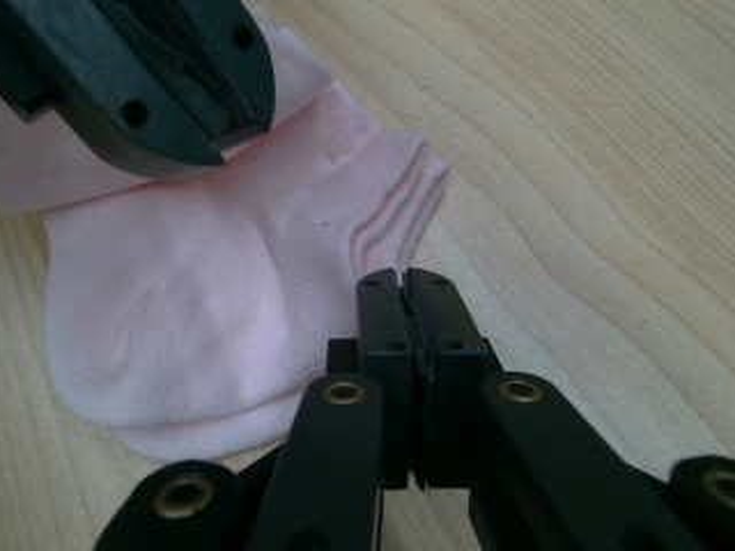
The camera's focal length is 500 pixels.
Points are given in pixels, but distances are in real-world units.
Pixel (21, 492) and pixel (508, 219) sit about 12.8cm from each other.
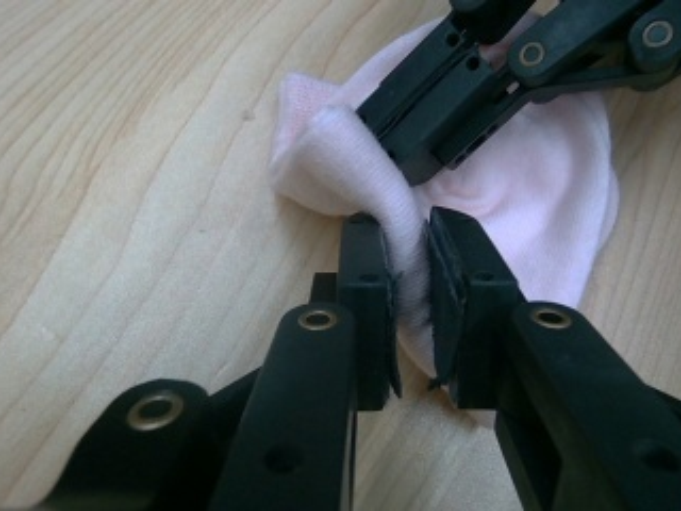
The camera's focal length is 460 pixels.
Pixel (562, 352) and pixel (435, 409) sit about 5.9cm from each other.
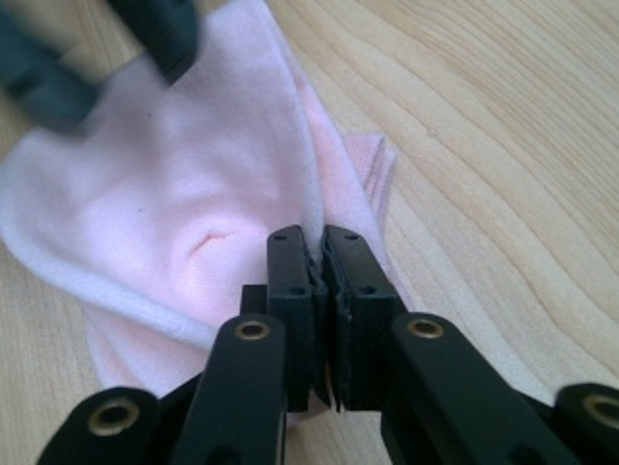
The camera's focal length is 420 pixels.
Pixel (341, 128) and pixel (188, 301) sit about 8.3cm from each other.
